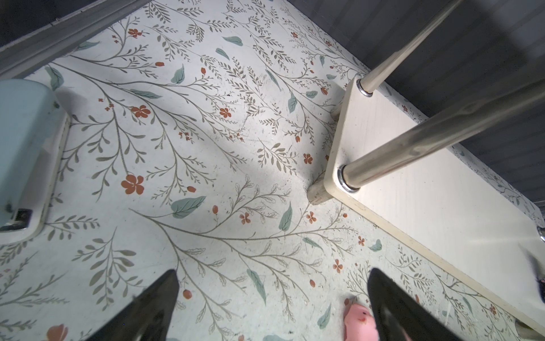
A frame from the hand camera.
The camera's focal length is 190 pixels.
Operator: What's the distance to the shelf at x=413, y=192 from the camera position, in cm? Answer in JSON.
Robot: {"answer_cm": 24.4}
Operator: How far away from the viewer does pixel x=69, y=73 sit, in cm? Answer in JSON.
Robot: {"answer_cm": 18.7}
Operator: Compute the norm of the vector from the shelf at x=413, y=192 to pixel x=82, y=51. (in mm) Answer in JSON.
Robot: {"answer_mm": 406}
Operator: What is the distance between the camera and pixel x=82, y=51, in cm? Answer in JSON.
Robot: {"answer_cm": 20.0}
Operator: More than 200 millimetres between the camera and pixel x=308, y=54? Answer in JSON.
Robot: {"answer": true}
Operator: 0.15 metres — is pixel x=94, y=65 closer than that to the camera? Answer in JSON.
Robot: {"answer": false}
